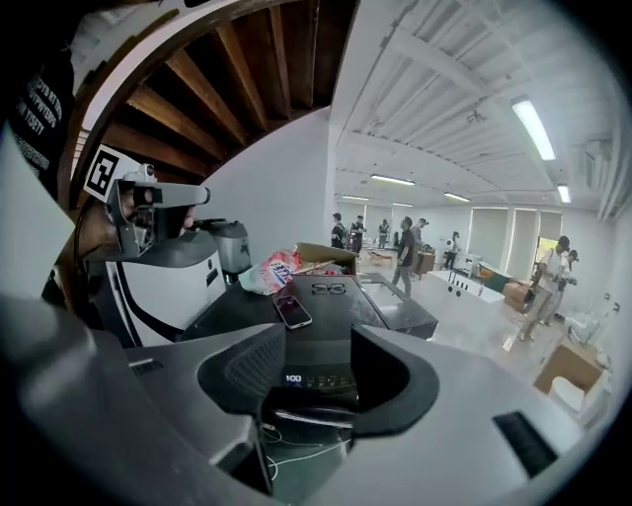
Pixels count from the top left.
For this image, determine the depth of the detergent bag at x=273, y=269. -> 58 cm.
For this image, determine the depth of the spot at pixel x=449, y=286. -> 217 cm.
For this image, determine the depth of the spot at pixel x=347, y=322. -> 44 cm.
For this image, determine the depth of the black washing machine at x=331, y=321. -> 44 cm.
For this image, determine the depth of the phone at x=293, y=310. -> 47 cm.
For this image, determine the depth of the spot at pixel x=412, y=158. -> 247 cm.
What's the camera's distance to the spot at pixel x=421, y=275? -> 380 cm.
distance from camera to the spot at pixel x=298, y=228? -> 172 cm.
